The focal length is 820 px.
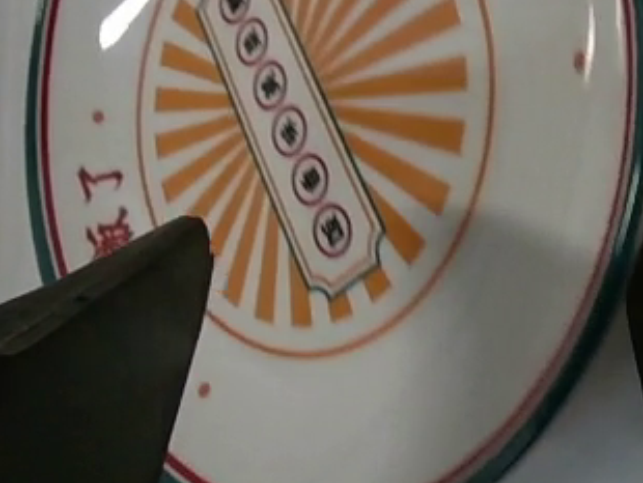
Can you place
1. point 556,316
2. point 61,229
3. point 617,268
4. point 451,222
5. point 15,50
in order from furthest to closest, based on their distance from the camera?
point 15,50, point 61,229, point 451,222, point 556,316, point 617,268

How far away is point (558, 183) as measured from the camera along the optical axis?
152 millimetres

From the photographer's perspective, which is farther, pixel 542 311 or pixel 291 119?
pixel 291 119

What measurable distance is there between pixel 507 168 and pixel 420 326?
41mm

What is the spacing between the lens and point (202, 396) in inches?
8.76

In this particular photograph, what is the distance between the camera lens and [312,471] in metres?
0.19

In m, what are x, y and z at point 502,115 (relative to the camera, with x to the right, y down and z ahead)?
(0.037, -0.026, 0.162)

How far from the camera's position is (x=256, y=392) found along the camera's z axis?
213 millimetres

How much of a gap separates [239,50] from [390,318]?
82 mm

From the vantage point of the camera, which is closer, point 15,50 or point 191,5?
point 191,5

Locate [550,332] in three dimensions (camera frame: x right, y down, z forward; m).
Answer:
(0.043, 0.017, 0.153)

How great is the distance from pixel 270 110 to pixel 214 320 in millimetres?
57

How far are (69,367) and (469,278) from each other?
0.09m

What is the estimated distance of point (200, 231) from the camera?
0.15 meters

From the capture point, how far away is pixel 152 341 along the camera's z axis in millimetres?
127

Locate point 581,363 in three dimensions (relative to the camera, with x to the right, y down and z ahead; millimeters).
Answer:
(43, 21, 135)

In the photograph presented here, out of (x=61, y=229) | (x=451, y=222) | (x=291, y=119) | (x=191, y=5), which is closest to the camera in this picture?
(x=451, y=222)

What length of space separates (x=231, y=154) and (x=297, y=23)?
3.9cm

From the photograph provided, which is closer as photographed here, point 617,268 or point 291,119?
point 617,268

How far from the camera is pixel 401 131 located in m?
0.18

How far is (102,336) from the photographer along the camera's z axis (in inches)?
4.30

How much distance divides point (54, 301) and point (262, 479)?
0.347 ft

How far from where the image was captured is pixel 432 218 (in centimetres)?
17.5
